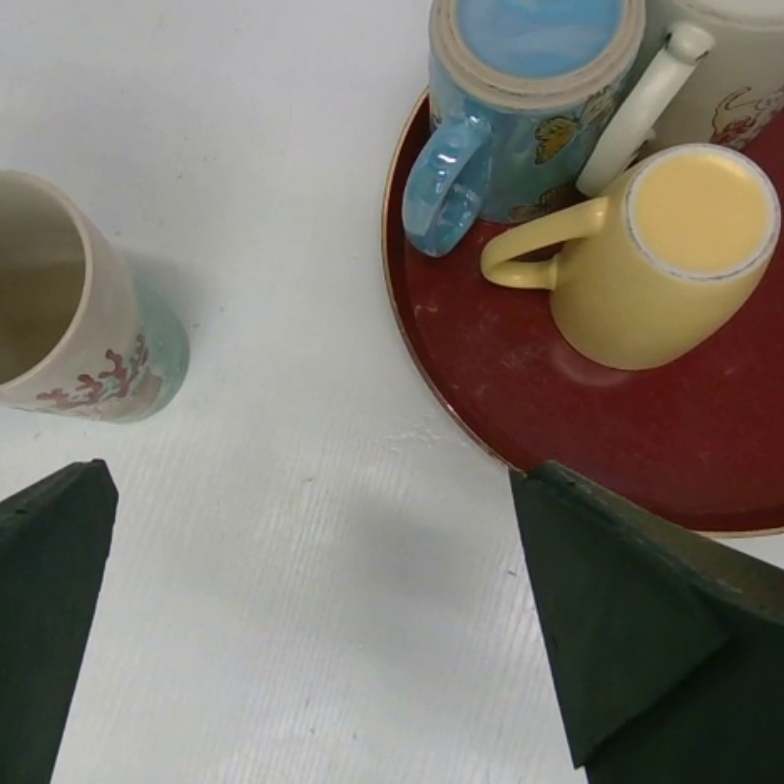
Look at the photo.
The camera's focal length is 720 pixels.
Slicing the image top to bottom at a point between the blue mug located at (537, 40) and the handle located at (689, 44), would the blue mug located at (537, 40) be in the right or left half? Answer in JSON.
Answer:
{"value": "left"}
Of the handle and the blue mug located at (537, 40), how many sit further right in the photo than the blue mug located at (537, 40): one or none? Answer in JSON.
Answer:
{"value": "one"}
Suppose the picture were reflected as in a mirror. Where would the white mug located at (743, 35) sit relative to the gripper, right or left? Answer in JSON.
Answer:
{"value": "left"}
